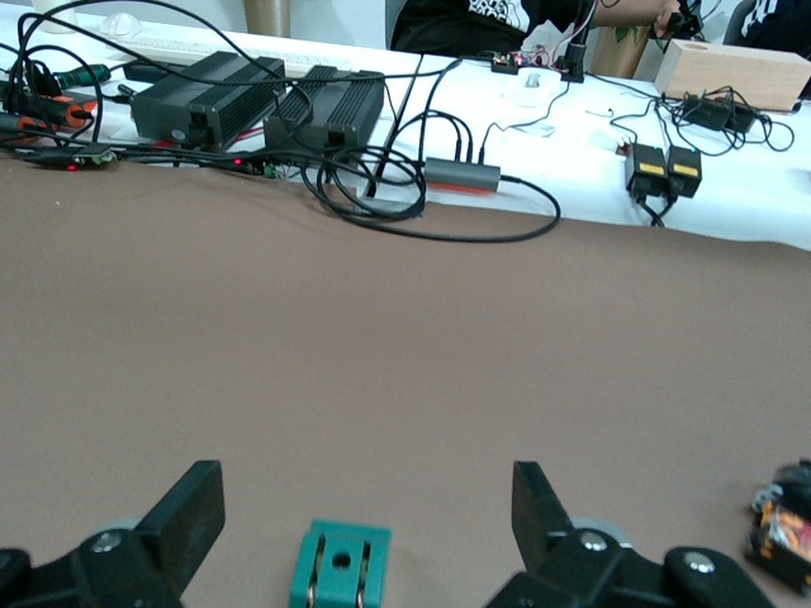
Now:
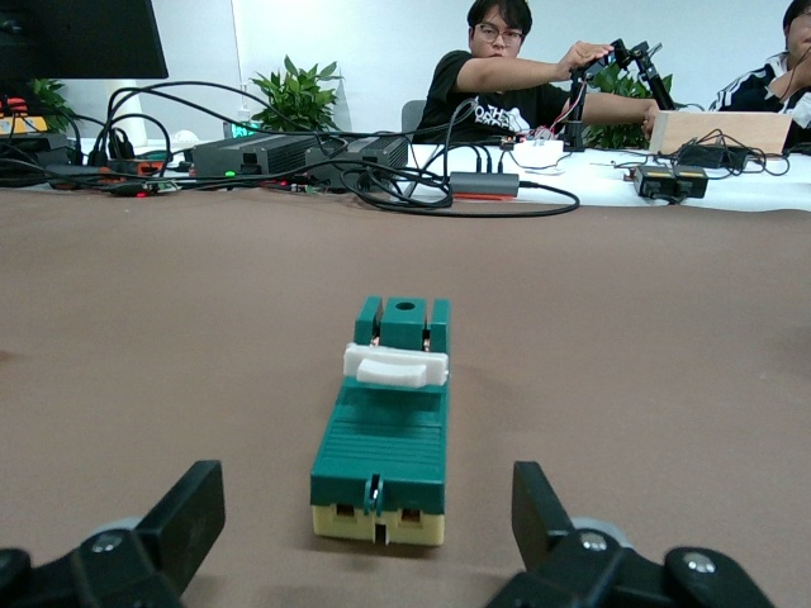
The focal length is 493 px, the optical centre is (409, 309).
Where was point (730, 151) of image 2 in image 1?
[736, 113]
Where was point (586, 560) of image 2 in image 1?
on the gripper
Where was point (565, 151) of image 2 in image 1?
[562, 81]
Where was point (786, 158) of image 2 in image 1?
[794, 119]
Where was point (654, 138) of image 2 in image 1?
[662, 73]
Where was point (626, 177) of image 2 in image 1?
[619, 149]
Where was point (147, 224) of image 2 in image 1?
[82, 237]
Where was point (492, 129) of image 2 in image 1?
[486, 22]
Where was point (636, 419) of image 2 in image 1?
out of view
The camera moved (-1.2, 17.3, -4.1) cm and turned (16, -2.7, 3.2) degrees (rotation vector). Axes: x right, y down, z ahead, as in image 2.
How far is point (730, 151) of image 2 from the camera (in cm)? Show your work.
Same point in image 1: (736, 113)
Lens distortion: small
Corrected for the turn = (736, 113) rotated by (-16, 2.7, -3.2) degrees = (738, 239)
Parallax in y = 239 - 151 = 88 px
Pixels from centre = 239 - 309 = -70 px
Depth = (focal length * move down - pixels from centre * move ahead) / parallax = (493 * 17.3 - (-70) * (-4.1)) / 88 = (8528.9 - 287) / 88 = 8241.9 / 88 = 93.7 cm
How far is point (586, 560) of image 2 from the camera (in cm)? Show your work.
Same point in image 1: it moves with the camera, so can't triangulate
Depth ≈ 10.0 cm
